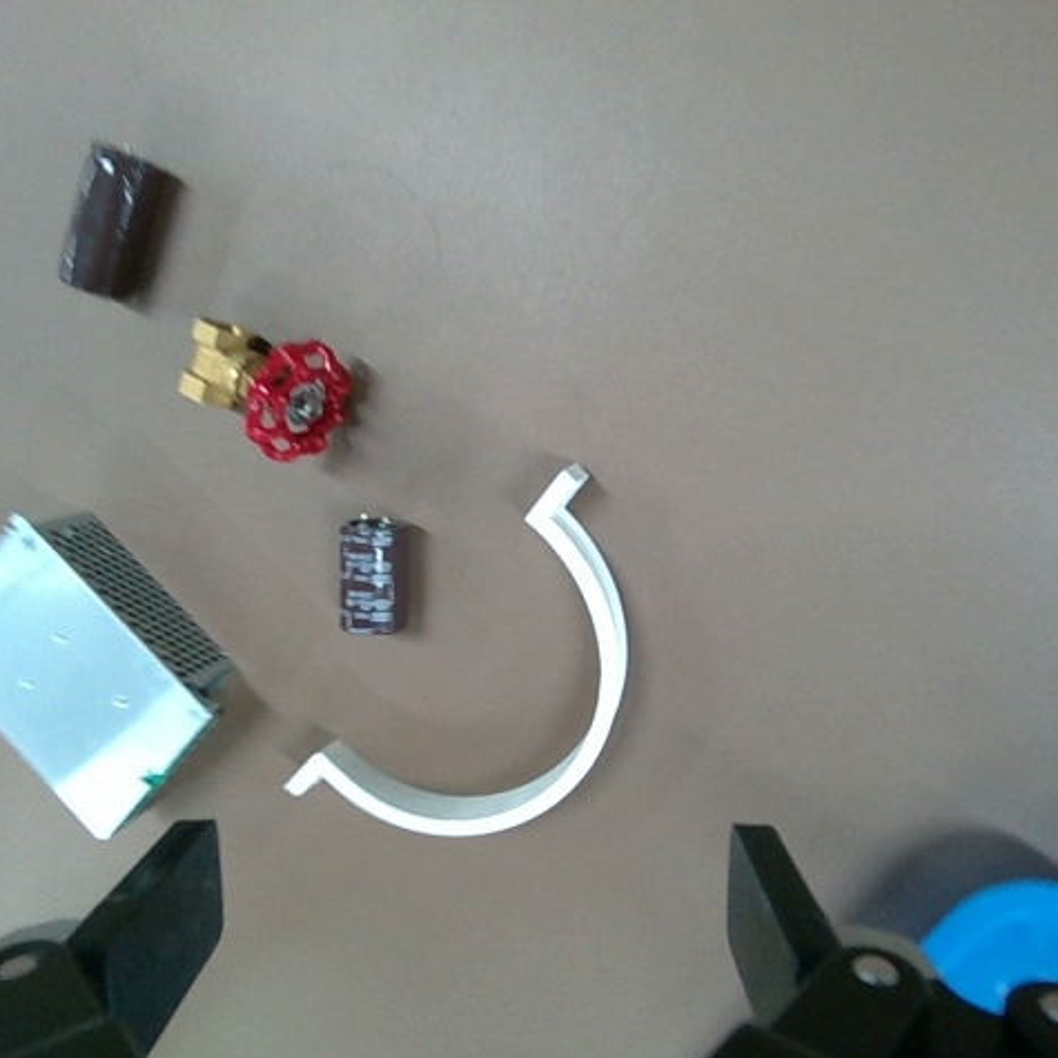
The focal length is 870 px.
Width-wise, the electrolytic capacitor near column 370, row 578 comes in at 27 mm.
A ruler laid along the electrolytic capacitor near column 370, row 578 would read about 49 mm.
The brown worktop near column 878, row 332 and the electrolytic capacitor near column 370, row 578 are 222 mm apart.
